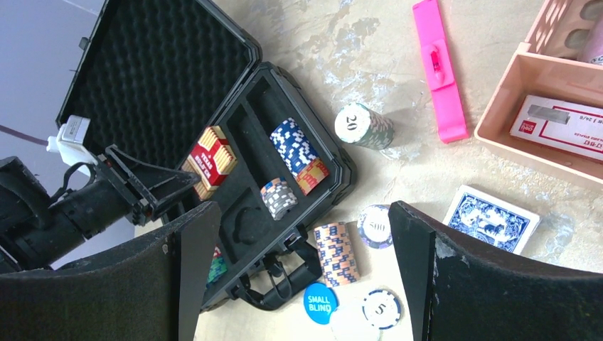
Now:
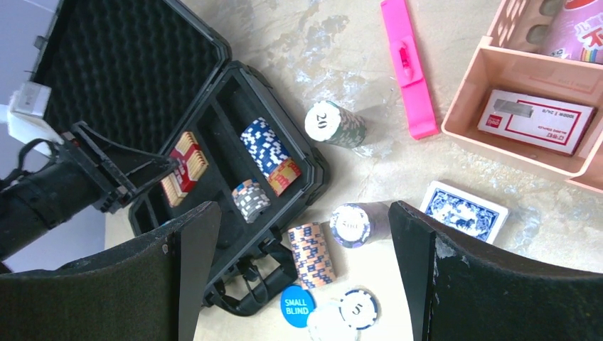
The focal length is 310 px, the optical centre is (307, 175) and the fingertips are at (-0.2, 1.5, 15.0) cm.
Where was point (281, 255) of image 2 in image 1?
[306, 252]
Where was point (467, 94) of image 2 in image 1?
[501, 100]
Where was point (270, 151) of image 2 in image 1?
[299, 151]
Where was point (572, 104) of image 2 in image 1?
out of view
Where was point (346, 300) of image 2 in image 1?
[370, 300]
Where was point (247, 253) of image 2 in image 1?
[273, 250]
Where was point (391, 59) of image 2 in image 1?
[422, 62]
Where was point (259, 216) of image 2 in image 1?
[286, 214]
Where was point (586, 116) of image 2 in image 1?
out of view
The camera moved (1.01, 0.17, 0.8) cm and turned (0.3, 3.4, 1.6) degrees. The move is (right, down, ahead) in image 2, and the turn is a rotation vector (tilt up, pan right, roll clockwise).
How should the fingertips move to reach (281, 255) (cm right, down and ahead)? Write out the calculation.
In image 1: (306, 252)
Lens distortion: small
Without the rotation = (306, 252) rotated by (-0.3, -3.4, -1.6) degrees = (290, 254)
Parallax in x = 290 − 281 = 9 px, too small to triangulate
Depth by eye ≈ 36.0 cm
Right of the camera = (x − centre x) × depth / focal length = (281 − 307) × 36.0 / 310 = -3.0 cm
Down from the camera = (y − centre y) × depth / focal length = (255 − 175) × 36.0 / 310 = 9.3 cm
From the fingertips = (right, down, depth) − fingertips = (-3.0, 9.3, 36.0) − (-0.2, 1.5, 15.0) = (-2.8, 7.8, 21.0) cm
Between the fingers? no
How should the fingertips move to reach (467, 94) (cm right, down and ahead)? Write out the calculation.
In image 1: (501, 100)
Lens distortion: small
Without the rotation = (501, 100) rotated by (-0.3, -3.4, -1.6) degrees = (474, 99)
Parallax in x = 474 − 467 = 7 px, too small to triangulate
Depth by eye ≈ 22.9 cm
Right of the camera ≈ 12.0 cm
Down from the camera ≈ -6.0 cm
From the fingertips = (right, down, depth) − fingertips = (12.0, -6.0, 22.9) − (-0.2, 1.5, 15.0) = (12.2, -7.5, 7.9) cm
Between the fingers? no
